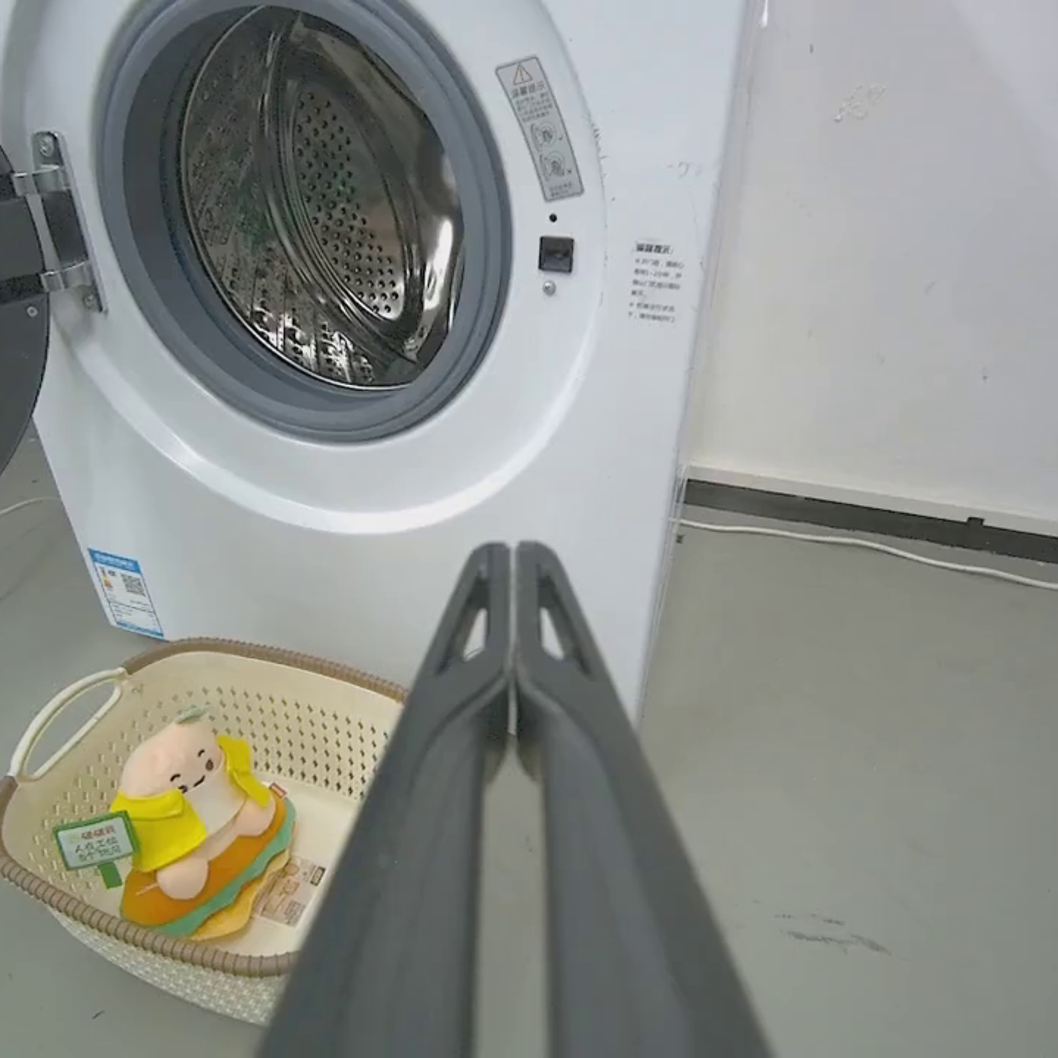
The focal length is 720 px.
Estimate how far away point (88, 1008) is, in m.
0.520
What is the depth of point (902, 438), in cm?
96.2
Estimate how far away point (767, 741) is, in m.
0.737
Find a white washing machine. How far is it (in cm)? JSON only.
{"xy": [313, 225], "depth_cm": 79.7}
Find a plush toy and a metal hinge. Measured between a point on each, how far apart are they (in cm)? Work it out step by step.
Plush toy: at (209, 817), depth ≈ 53.2 cm
Metal hinge: at (38, 185), depth ≈ 55.1 cm
Gap in the image plane ≈ 50.4 cm
Depth gap = 55.1 - 53.2 = 1.9 cm
Distance = sqrt(gap in the image plane^2 + depth gap^2) = sqrt(50.4^2 + 1.9^2) = 50.4 cm
